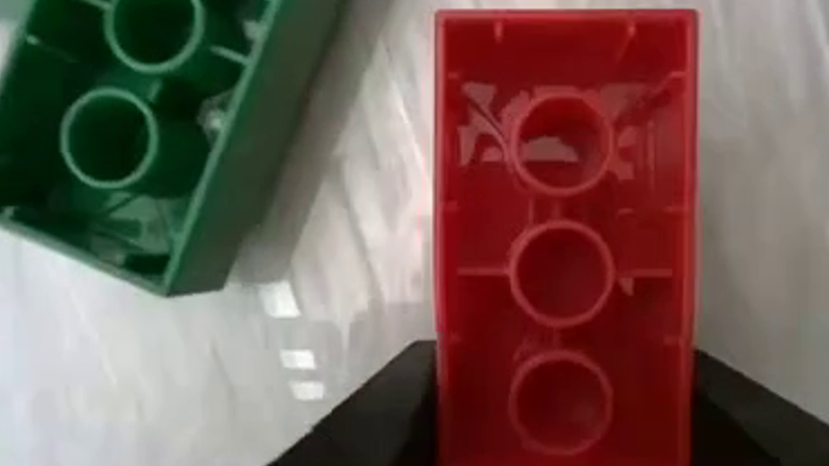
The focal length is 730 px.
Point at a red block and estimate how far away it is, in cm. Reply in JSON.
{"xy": [563, 263], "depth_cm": 8.9}
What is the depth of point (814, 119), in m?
0.108
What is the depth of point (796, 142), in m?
0.108
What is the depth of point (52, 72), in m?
0.091
